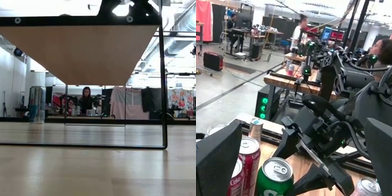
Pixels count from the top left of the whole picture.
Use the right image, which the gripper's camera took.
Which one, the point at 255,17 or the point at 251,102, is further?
the point at 255,17

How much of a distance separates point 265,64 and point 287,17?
5.135 ft

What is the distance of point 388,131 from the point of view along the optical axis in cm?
8.5

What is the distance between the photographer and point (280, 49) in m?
5.859

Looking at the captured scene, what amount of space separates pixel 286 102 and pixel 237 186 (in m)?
2.638

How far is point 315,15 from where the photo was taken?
5026 millimetres

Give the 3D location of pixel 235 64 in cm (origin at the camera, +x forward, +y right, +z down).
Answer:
(515.5, -173.9, -100.1)

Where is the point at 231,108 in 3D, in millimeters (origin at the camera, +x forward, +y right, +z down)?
(2774, -1009, 172)

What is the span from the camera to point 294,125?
36.4 cm

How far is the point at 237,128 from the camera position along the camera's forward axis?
0.091 m

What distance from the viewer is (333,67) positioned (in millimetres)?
573

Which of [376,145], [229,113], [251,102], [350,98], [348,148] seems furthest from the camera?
[251,102]

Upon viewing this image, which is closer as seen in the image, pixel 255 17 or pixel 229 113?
pixel 229 113

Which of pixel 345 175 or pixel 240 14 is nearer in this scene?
pixel 345 175

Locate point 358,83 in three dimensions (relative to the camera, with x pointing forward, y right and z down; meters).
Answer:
(0.356, 0.124, -0.028)

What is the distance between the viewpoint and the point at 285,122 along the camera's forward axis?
0.375 meters

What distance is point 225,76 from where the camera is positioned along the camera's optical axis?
412.5 centimetres

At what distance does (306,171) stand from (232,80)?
11.822 ft

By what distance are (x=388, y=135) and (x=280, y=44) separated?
5.930 metres

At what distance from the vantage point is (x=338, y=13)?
4.835 metres

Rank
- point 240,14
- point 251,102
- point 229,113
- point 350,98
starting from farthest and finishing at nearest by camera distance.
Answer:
point 240,14 > point 251,102 > point 229,113 > point 350,98

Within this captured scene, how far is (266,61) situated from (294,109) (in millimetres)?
3459

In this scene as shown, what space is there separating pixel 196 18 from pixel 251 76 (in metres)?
2.544
